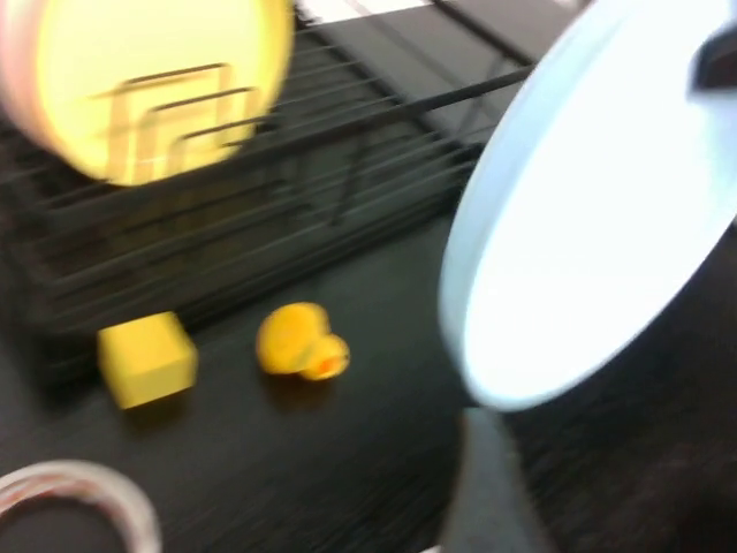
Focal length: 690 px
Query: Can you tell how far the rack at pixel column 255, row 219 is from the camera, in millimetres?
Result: About 527 millimetres from the camera.
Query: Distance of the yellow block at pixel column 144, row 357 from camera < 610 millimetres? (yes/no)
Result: Yes
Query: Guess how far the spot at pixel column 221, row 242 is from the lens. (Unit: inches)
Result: I'd say 19.7 inches.
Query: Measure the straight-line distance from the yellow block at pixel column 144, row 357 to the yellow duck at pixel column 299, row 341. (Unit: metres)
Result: Approximately 0.093 metres.
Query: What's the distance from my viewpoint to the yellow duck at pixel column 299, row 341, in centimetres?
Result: Roughly 43.5 centimetres from the viewpoint.
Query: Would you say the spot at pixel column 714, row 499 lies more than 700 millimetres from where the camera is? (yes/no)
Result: No
